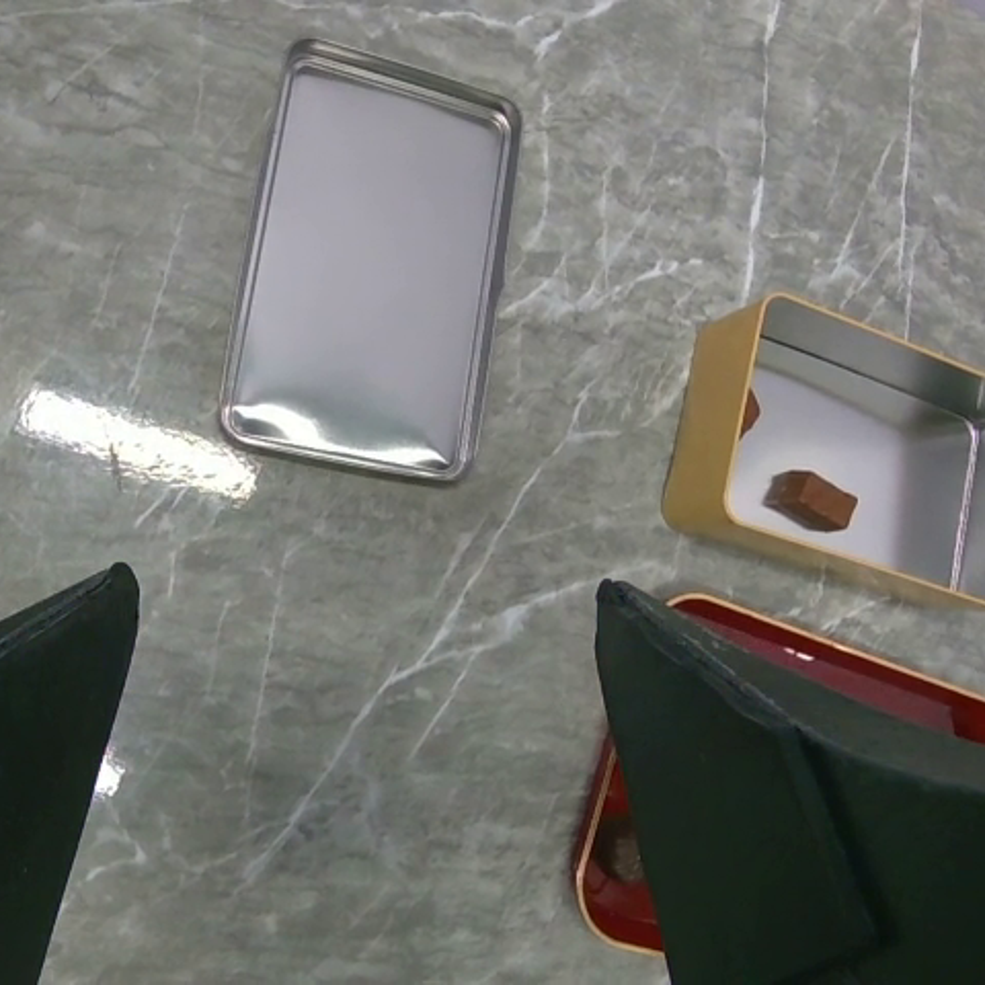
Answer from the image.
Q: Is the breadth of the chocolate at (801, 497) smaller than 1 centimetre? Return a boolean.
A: False
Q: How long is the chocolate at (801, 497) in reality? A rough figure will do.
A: Roughly 4 centimetres at its longest.
